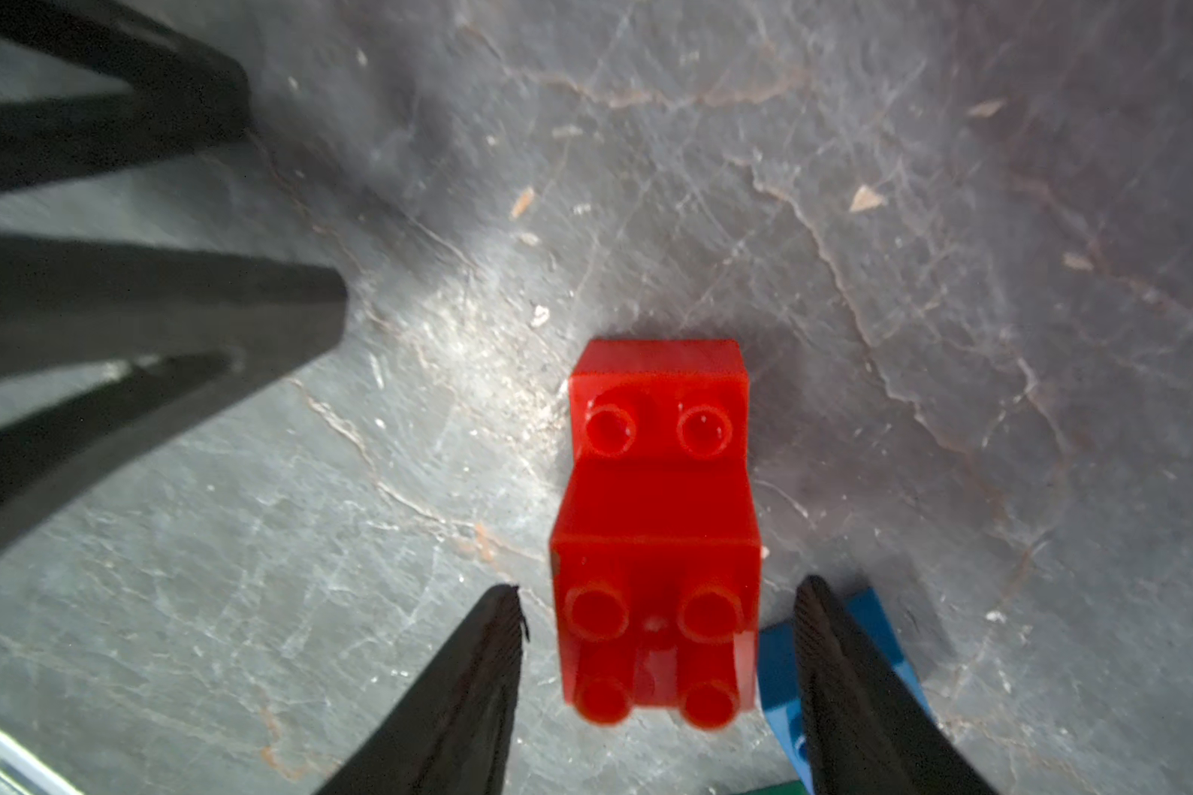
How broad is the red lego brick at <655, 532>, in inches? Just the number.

1.3

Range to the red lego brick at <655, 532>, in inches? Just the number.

3.3

